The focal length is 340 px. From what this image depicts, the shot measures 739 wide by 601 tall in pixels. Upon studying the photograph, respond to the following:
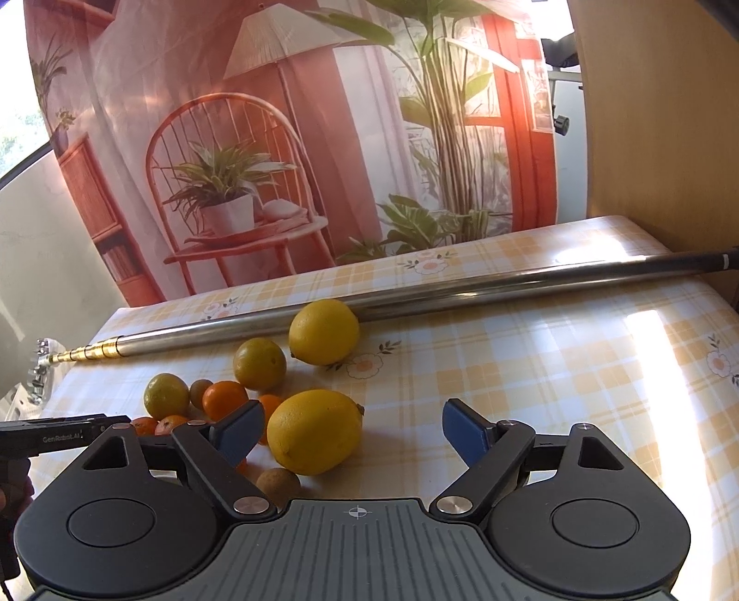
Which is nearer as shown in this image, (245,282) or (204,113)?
(204,113)

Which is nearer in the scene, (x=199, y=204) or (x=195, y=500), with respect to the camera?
(x=195, y=500)

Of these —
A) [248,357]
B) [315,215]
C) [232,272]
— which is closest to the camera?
[248,357]

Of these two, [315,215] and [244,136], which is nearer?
[244,136]

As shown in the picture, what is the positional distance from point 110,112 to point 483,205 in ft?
2.958

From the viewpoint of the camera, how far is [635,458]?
0.155 meters

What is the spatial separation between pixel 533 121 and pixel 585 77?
7.22 inches

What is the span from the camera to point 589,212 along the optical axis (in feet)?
1.544

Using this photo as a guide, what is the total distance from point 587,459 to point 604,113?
0.536 meters

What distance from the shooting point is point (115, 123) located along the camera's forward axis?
1.913 feet

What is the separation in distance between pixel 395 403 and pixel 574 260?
0.880 ft

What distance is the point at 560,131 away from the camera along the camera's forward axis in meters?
0.663

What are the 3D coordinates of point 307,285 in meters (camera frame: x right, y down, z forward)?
(-0.061, -0.049, 0.441)

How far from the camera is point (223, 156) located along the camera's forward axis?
0.643 meters

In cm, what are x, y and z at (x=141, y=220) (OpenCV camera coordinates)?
(-56.5, -27.2, 75.9)

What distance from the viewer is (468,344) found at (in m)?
0.283

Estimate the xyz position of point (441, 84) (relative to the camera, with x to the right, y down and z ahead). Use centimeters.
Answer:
(15.5, -42.9, 50.1)

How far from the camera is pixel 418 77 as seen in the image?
0.502 meters

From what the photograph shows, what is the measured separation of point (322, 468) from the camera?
202mm

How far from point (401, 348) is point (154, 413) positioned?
0.234 meters

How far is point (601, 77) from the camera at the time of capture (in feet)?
0.997

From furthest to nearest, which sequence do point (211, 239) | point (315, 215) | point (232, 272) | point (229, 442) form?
point (232, 272)
point (211, 239)
point (315, 215)
point (229, 442)

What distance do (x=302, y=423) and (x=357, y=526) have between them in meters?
0.151
